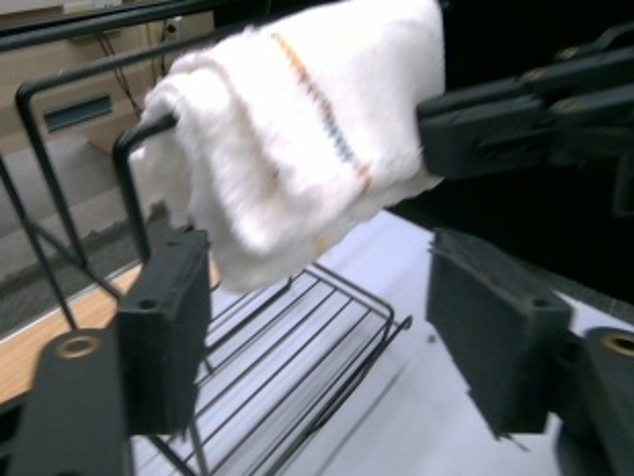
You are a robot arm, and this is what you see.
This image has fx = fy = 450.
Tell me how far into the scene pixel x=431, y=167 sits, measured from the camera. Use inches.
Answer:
From the lens, pixel x=431, y=167 is about 6.9 inches away.
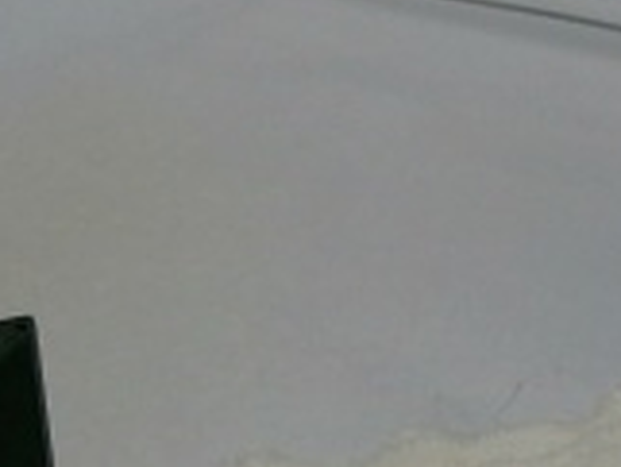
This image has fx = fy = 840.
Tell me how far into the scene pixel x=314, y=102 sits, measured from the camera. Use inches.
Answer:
From the lens, pixel x=314, y=102 is about 10.8 inches away.
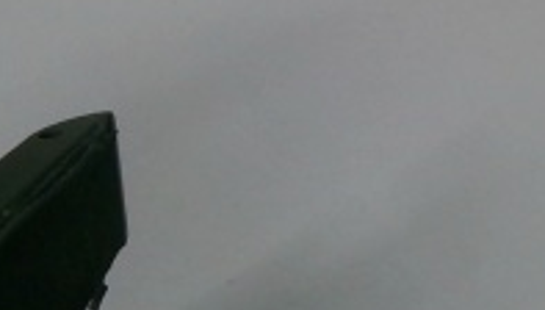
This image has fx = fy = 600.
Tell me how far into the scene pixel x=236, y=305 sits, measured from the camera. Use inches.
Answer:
From the lens, pixel x=236, y=305 is about 5.5 inches away.
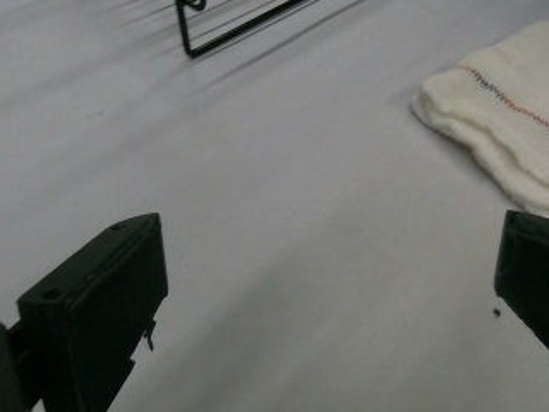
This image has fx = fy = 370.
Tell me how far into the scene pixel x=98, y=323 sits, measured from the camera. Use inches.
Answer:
From the lens, pixel x=98, y=323 is about 2.6 inches away.
